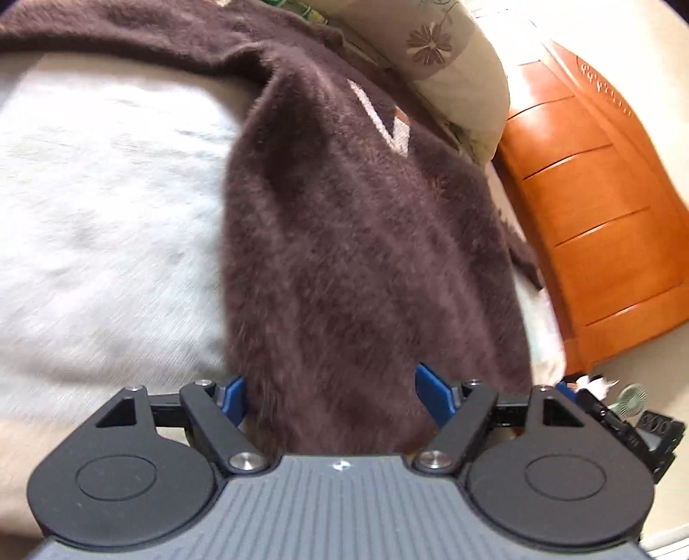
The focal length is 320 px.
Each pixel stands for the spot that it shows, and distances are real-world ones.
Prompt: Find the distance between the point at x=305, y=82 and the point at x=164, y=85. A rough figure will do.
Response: 4 inches.

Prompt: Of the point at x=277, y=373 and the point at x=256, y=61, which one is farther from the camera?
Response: The point at x=256, y=61.

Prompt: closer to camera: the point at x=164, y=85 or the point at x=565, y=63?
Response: The point at x=164, y=85.

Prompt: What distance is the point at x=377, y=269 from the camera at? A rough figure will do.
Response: 9 inches.

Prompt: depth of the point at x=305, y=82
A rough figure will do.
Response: 8 inches.

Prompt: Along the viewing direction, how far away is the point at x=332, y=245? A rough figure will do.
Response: 8 inches.

